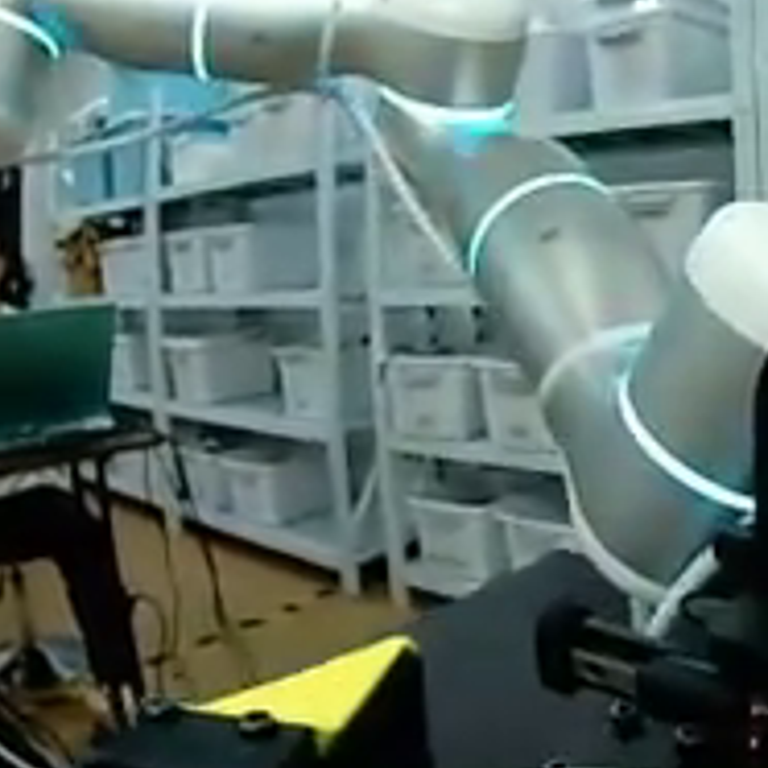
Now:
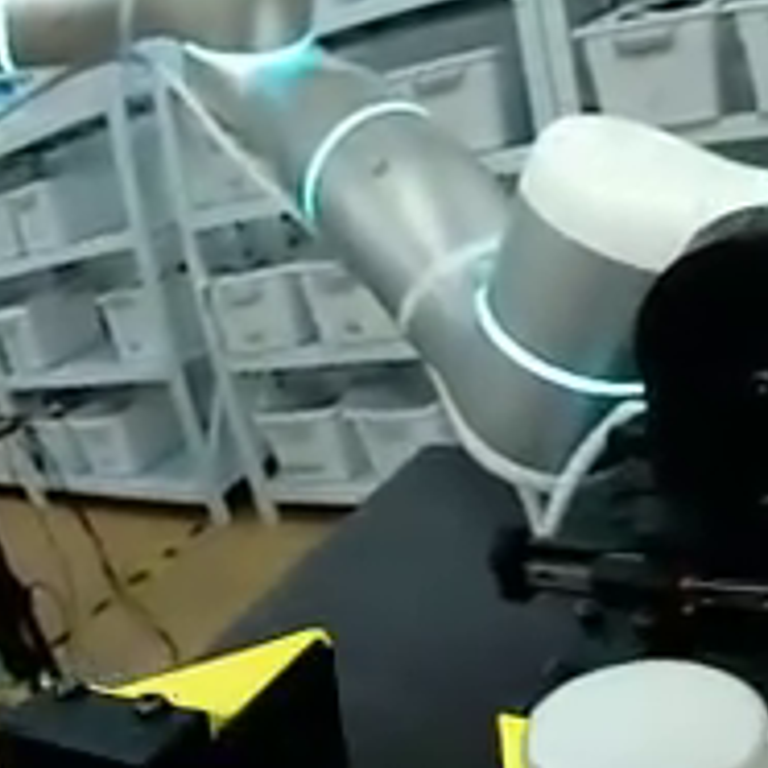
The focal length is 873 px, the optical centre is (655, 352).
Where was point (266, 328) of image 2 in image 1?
[436, 414]
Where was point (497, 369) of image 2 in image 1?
[629, 462]
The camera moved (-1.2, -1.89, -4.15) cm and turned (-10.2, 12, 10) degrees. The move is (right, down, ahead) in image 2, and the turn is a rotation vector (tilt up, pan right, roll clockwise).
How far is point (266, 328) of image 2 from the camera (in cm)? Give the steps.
Match in image 1: (436, 414)
Lens distortion: too large to triangulate
Depth by eye ≈ 213.2 cm
